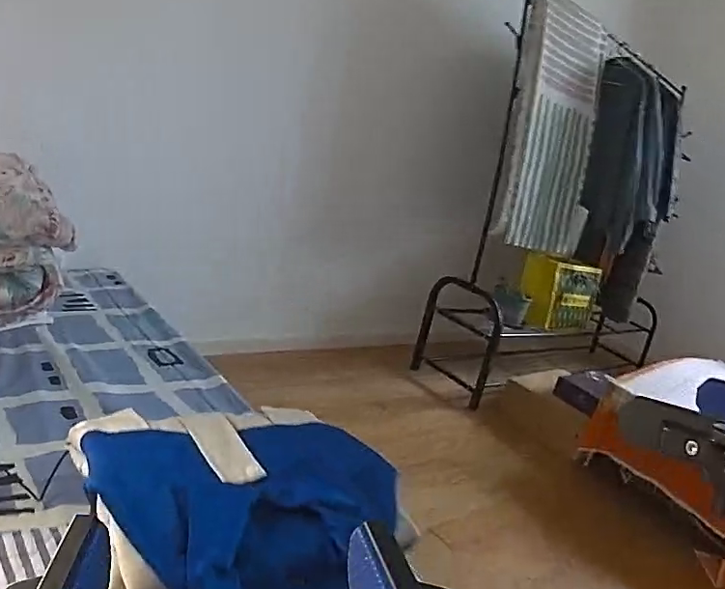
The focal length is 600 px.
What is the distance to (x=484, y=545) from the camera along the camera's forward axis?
1.290 metres

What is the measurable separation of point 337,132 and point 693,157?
7.666 ft

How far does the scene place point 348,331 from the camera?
7.592 feet

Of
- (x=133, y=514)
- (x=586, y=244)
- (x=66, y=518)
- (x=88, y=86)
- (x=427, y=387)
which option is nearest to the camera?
(x=133, y=514)

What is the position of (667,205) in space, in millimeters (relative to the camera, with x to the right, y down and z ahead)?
(1434, -448, 2485)

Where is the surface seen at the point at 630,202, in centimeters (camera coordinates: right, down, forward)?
(113.9, -40.9, 230.1)

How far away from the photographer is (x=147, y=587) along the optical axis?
1.415 feet

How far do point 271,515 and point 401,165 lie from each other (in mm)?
1812

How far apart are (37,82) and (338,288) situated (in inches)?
50.36

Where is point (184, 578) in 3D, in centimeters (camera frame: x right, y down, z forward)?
(-14.3, 23.9, 44.1)

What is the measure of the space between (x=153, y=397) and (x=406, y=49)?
5.257 feet

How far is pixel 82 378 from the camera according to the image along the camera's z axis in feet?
3.170

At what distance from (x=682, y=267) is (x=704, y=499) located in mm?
1999

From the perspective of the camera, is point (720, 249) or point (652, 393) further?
point (720, 249)

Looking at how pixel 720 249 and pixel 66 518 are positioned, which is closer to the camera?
pixel 66 518

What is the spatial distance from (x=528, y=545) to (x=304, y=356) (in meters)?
1.126

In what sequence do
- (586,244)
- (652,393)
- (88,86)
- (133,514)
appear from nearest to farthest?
(133,514)
(88,86)
(652,393)
(586,244)

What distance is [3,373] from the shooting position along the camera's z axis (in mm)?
911

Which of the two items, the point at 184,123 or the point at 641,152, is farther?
the point at 641,152

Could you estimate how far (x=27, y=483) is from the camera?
25.46 inches

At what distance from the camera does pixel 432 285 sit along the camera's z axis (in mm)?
2497

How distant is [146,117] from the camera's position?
1547mm

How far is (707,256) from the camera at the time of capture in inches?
120.36
